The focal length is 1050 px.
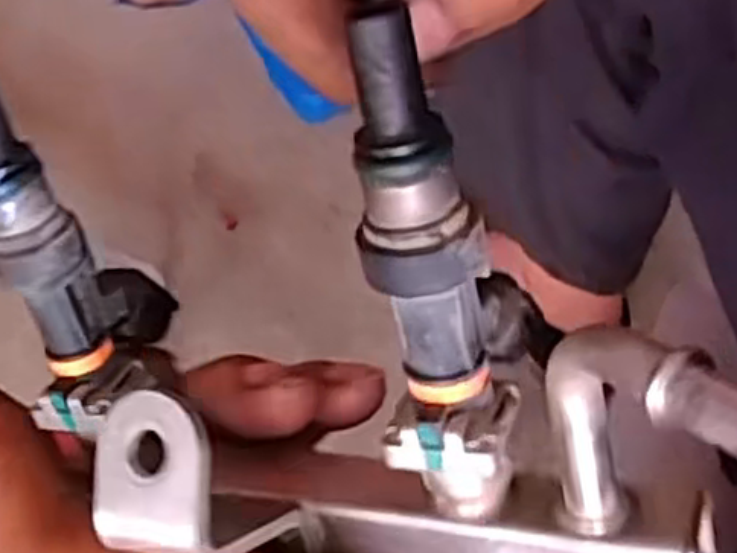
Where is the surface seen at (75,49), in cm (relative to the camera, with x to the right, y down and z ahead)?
(-27.2, -21.0, 95.0)

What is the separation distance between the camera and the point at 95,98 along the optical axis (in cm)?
93.2

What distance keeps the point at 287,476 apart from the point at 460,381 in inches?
1.95

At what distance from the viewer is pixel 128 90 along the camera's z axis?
37.24 inches

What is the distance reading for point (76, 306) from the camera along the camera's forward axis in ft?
0.633

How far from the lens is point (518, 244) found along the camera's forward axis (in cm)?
70.5

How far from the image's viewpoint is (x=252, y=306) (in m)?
0.806

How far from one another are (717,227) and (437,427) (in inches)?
14.89

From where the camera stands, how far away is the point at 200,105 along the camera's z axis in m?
0.955

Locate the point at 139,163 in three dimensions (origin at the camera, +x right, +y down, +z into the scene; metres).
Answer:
(-0.209, -0.102, 0.937)

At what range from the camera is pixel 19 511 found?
0.607 ft

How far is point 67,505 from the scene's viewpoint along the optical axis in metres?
0.190

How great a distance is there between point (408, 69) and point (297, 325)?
0.682 metres

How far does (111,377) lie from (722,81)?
0.339m

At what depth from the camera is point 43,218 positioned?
0.183m

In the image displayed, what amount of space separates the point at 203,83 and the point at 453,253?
0.858m

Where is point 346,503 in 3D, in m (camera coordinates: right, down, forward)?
(-0.004, 0.041, 0.188)
